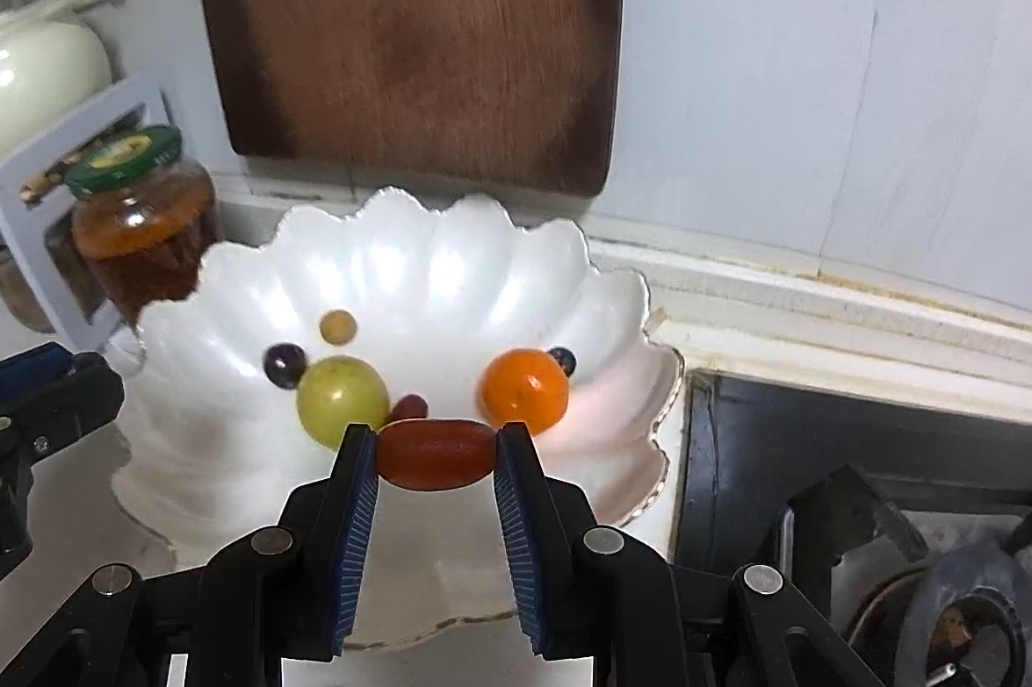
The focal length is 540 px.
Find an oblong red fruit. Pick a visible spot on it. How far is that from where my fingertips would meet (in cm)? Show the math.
Where the fingertips would meet: pixel (439, 442), depth ≈ 12.9 cm
Oblong red fruit: pixel (435, 455), depth ≈ 11.9 cm
Ahead = object depth - fingertip depth = 11.9 - 12.9 = -1.0 cm
Right of the fingertips ≈ -0.1 cm
Down from the fingertips ≈ 0.0 cm
Distance = √(ahead² + right² + down²) = √((-1.0)² + (-0.1)² + 0.0²) = 1.0 cm
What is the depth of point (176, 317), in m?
0.296
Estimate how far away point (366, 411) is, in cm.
26.2
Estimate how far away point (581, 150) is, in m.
0.280
